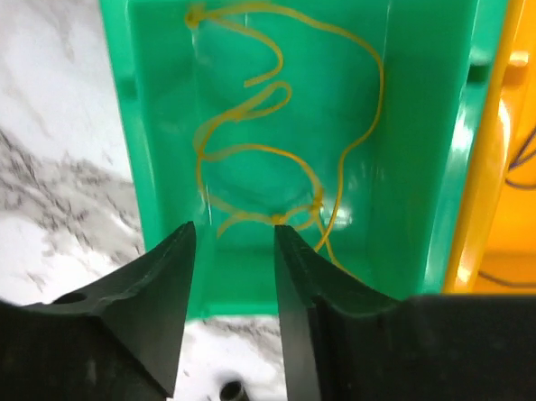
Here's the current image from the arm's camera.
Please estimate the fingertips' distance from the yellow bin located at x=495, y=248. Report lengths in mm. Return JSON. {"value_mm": 171}
